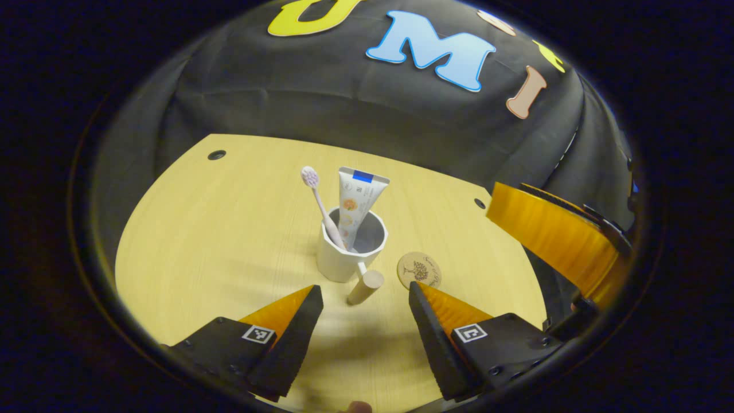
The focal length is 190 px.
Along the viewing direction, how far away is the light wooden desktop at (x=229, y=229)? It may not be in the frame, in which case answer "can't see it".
27.7 cm
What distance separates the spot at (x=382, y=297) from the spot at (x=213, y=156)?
65.0 cm
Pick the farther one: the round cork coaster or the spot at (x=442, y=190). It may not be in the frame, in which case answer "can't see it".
the spot at (x=442, y=190)
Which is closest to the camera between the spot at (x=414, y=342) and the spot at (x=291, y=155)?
the spot at (x=414, y=342)
